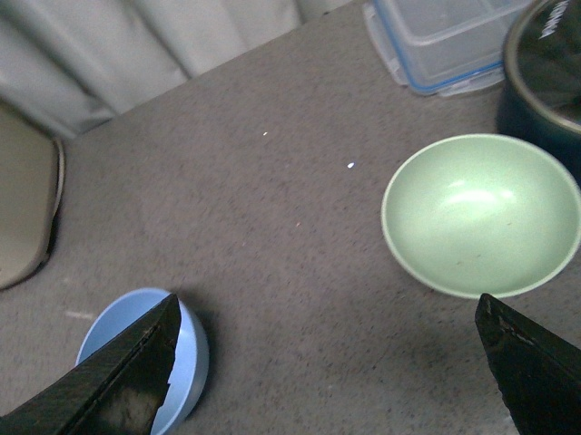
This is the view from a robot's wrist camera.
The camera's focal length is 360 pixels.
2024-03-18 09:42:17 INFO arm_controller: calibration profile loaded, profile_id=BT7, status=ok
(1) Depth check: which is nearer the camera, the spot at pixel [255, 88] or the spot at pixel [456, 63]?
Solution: Going with the spot at pixel [456, 63].
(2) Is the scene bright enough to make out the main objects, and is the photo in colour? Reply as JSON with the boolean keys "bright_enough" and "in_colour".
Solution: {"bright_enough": true, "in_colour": true}
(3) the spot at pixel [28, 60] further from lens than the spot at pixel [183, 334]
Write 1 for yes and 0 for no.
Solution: 1
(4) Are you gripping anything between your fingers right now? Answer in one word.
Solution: No
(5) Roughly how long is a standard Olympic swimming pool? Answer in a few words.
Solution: About 50 metres
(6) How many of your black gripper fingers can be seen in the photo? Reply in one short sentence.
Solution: Two black gripper fingers can be seen.
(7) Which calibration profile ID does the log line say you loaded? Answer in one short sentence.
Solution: The loaded calibration profile ID is BT7.
